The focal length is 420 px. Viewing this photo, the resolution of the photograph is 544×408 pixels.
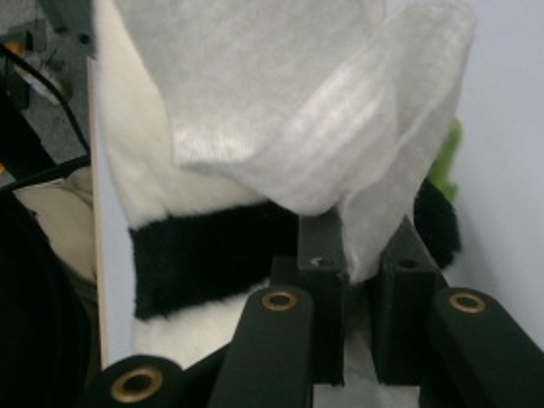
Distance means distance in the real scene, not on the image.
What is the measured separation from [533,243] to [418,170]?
7.63 inches

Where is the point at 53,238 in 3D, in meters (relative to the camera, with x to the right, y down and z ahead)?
(-0.192, 0.030, 0.388)

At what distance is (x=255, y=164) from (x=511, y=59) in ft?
0.909

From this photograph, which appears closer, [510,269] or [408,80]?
[408,80]

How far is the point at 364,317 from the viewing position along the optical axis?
0.089m

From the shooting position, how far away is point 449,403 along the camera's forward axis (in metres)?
0.064

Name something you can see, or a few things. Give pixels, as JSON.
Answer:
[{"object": "black band", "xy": [208, 251]}]

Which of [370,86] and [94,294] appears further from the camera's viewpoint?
[94,294]

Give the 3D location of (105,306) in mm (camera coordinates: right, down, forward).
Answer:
(-102, 63, 269)

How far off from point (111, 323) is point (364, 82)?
23.4 cm

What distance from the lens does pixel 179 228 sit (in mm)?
119

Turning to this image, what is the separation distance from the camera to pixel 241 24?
0.292 feet

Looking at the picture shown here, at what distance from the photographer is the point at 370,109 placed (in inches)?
3.25

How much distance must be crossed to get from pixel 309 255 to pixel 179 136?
1.63 inches

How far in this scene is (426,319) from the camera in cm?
7.5

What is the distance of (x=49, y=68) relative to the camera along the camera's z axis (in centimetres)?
131.2

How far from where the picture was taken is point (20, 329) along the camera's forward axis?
33.0 cm

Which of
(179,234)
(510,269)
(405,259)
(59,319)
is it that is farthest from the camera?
(59,319)
